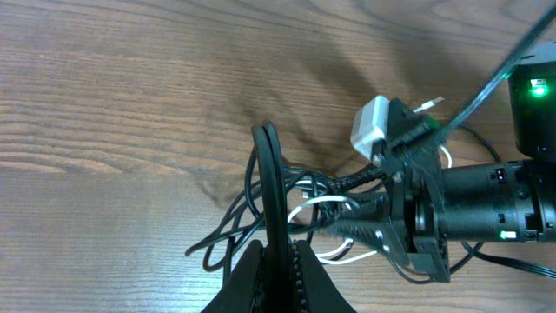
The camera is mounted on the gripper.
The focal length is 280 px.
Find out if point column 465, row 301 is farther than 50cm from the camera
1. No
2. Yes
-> 1
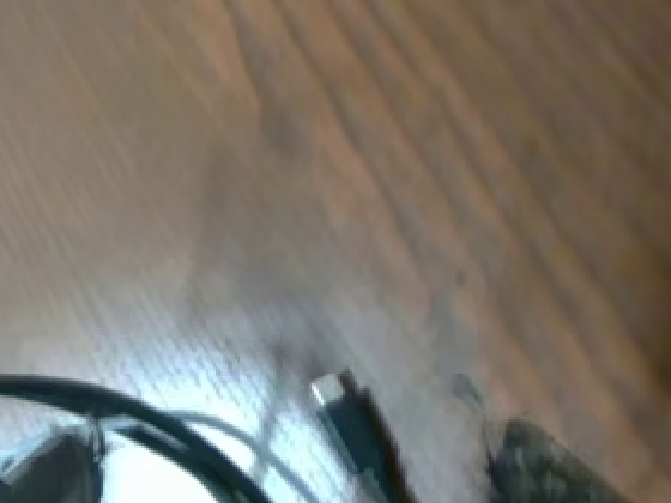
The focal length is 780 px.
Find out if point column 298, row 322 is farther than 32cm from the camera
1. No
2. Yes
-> 1
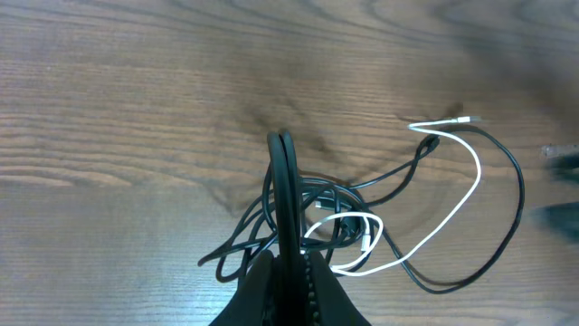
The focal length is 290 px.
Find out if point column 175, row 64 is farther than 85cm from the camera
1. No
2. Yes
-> 1
